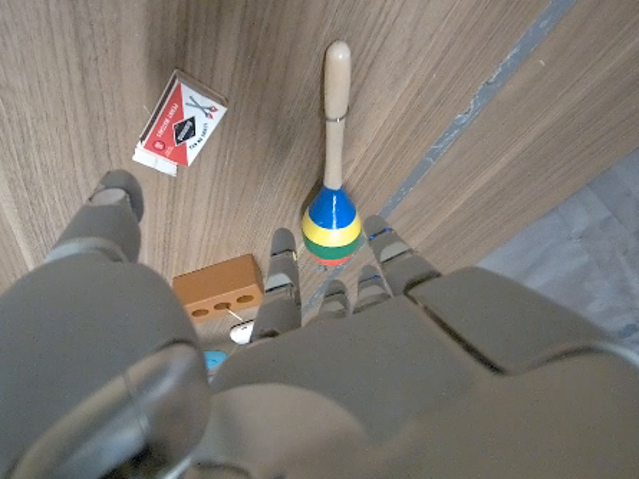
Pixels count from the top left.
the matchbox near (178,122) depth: 0.20 metres
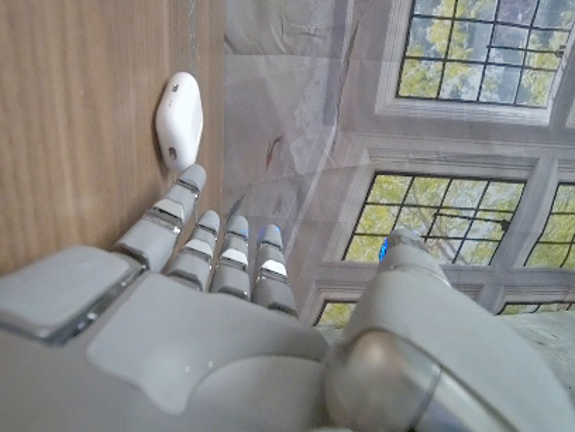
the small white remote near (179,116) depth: 0.18 metres
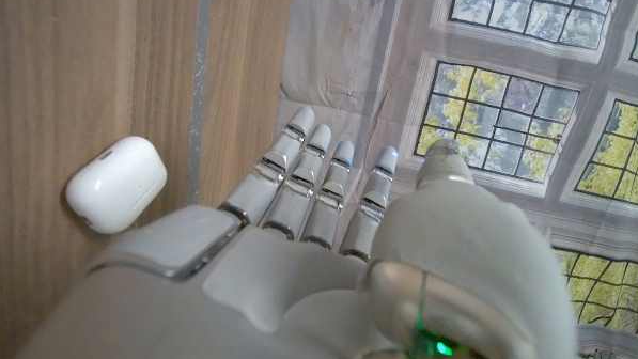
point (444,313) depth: 0.05 metres
